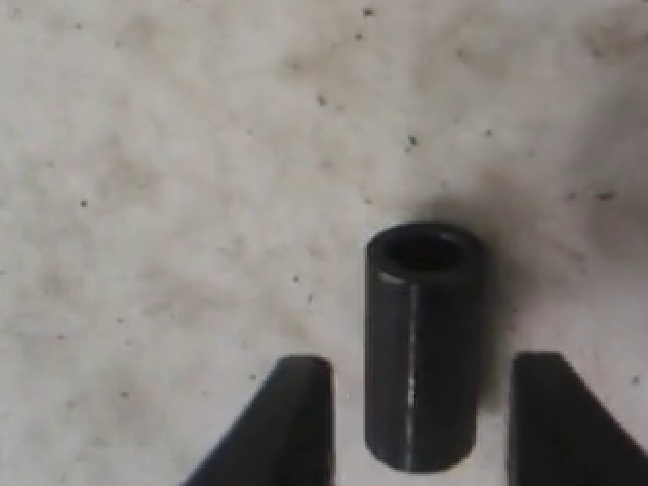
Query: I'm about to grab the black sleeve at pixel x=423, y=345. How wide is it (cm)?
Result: About 1.8 cm across.
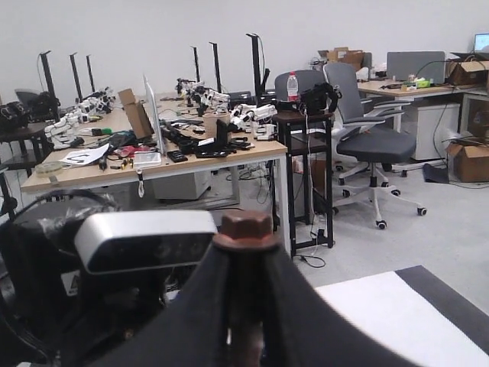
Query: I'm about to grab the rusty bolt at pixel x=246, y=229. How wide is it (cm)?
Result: About 1.5 cm across.
